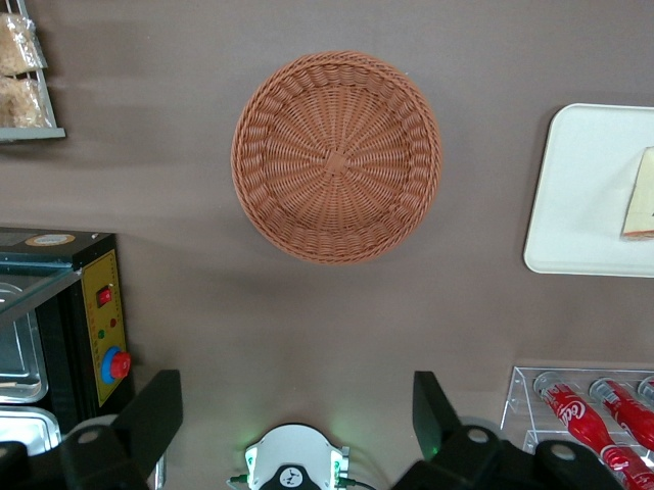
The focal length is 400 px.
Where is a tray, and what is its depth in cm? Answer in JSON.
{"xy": [596, 147], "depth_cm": 60.1}
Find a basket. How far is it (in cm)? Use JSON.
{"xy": [337, 145], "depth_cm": 58.8}
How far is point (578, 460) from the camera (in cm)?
9.2
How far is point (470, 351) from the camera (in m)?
0.713
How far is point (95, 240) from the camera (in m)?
0.591
